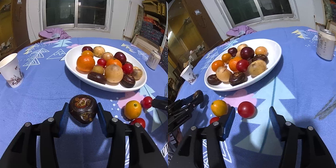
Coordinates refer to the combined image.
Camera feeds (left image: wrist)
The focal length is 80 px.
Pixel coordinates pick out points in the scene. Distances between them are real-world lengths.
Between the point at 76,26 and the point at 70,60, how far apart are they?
126.7cm

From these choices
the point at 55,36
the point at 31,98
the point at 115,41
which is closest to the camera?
the point at 31,98

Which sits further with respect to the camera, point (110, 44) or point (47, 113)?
point (110, 44)

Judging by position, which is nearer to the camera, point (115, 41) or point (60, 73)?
point (60, 73)

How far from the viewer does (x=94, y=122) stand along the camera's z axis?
0.422 feet

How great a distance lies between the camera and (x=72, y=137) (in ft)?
0.35

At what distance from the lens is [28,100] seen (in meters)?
0.15

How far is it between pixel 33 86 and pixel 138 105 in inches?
9.51

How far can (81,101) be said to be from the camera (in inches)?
4.39

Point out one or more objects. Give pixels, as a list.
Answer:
- dark water chestnut [83, 109]

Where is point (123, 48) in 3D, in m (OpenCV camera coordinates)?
(0.239, -0.216, 0.407)

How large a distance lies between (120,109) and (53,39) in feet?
3.41

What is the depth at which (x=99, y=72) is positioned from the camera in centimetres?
18.4

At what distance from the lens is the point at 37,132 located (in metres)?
0.06

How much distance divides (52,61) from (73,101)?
20.8 centimetres

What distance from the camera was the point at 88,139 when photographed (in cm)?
10.7

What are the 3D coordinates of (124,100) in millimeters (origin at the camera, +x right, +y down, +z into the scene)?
(93, 38, 163)

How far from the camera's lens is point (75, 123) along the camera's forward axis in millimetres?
126
